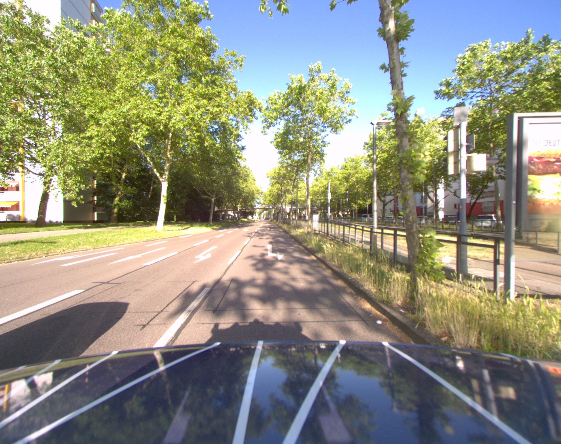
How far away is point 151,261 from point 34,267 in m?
4.04

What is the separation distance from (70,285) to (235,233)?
19.3 metres

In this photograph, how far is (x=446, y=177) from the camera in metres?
6.31

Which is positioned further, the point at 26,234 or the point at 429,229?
the point at 429,229

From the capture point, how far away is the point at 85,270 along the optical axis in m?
7.98

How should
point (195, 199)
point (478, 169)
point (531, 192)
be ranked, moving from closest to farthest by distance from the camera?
point (531, 192) → point (478, 169) → point (195, 199)

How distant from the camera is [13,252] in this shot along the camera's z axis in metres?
9.51

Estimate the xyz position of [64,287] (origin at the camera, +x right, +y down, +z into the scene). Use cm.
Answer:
(-577, 173, 598)

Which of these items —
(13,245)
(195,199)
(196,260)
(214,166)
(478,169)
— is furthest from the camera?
(195,199)

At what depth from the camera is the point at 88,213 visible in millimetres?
37688

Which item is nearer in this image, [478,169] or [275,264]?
[478,169]

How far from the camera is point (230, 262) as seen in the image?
915 cm

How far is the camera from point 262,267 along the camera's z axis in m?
8.07

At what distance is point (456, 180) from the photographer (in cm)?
603

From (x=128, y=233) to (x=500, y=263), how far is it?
21.4 meters

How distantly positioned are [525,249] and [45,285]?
10.1 metres

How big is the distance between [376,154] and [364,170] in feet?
113

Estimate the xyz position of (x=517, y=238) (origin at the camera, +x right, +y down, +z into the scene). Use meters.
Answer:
(3.12, 0.22, 3.52)

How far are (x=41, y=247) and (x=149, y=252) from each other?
16.7ft

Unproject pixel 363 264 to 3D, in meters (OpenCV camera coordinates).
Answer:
(2.14, 1.12, 6.68)

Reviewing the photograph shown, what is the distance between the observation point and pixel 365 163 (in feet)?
162

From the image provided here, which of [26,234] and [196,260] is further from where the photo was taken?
[26,234]

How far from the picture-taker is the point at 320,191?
64.9 metres
